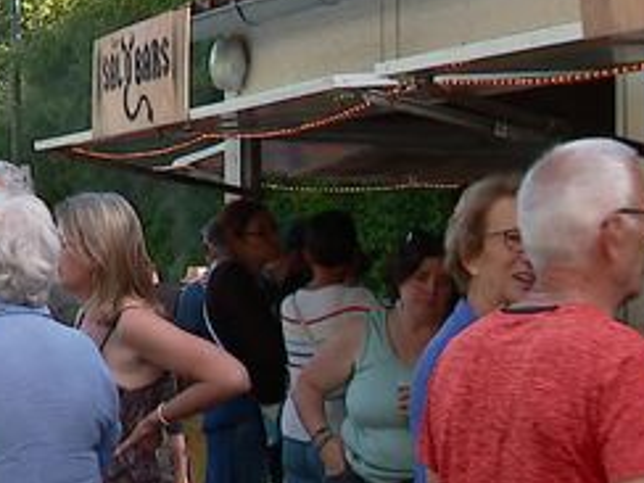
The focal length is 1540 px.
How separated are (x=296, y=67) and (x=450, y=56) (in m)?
3.26

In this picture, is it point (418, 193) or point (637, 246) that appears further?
point (418, 193)

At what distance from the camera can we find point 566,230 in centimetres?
231

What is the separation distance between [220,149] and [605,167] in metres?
5.06

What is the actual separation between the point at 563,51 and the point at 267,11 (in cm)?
350

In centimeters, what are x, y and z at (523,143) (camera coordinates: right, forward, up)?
(88, 673, 42)

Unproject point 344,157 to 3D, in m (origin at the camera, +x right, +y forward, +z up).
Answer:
(0.11, 7.27, 0.39)

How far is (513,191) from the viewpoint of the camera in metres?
3.24

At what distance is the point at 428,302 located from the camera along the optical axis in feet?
13.7

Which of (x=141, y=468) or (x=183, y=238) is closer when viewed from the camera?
(x=141, y=468)

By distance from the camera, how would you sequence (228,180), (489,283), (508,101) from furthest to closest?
(228,180), (508,101), (489,283)

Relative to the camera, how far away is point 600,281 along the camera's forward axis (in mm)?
2327

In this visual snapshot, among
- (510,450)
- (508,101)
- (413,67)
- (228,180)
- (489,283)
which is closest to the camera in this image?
(510,450)

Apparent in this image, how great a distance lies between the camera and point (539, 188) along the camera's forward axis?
2350 mm

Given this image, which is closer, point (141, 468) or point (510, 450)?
point (510, 450)

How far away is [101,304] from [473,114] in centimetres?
147

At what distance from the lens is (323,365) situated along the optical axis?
179 inches

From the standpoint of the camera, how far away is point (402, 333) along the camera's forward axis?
427 cm

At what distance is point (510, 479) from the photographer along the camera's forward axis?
2.27 metres

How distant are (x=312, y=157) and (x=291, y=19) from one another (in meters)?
0.68

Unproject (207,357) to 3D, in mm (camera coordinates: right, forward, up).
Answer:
(-271, 3630, -274)

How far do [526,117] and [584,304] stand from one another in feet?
8.36

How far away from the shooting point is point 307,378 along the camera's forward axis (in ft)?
15.1
